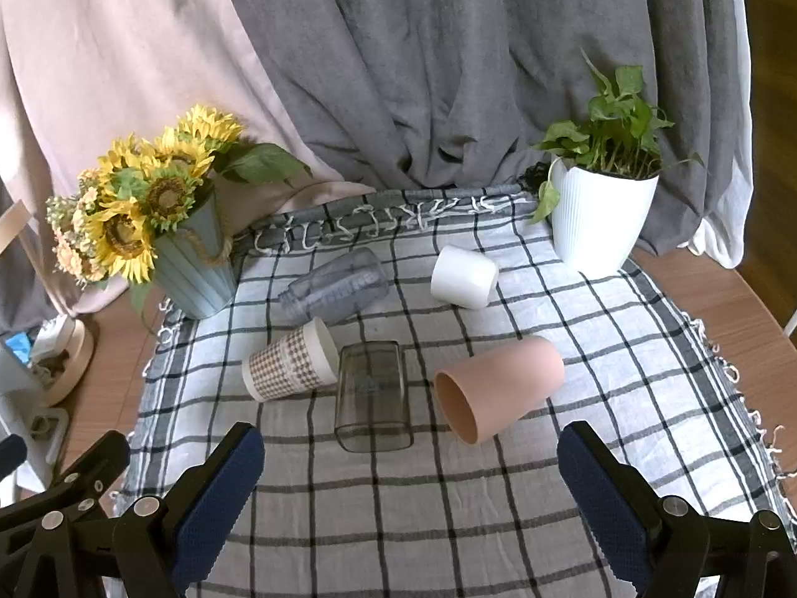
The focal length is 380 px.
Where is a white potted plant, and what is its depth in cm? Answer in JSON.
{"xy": [599, 186], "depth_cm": 37.0}
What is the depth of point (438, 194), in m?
0.573
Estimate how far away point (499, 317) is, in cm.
44.2
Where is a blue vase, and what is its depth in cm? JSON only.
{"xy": [202, 287], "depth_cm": 46.3}
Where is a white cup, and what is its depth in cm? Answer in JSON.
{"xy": [465, 276], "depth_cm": 42.2}
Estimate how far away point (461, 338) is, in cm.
42.7
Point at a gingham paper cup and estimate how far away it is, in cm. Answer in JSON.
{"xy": [302, 361], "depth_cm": 35.6}
